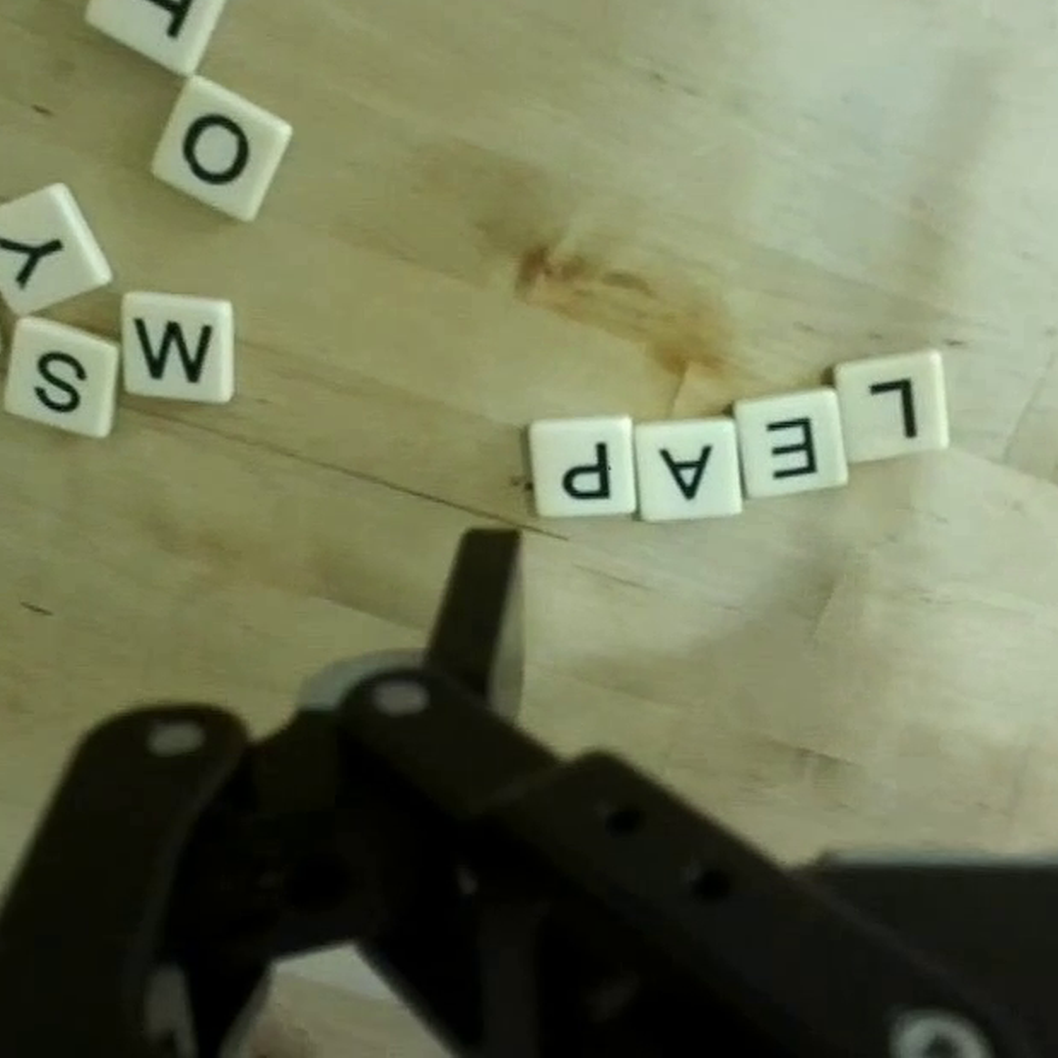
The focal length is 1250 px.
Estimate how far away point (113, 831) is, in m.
0.096
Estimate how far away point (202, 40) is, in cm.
20.7
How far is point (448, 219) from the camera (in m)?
0.219
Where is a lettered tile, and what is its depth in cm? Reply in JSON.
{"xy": [224, 141], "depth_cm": 21.1}
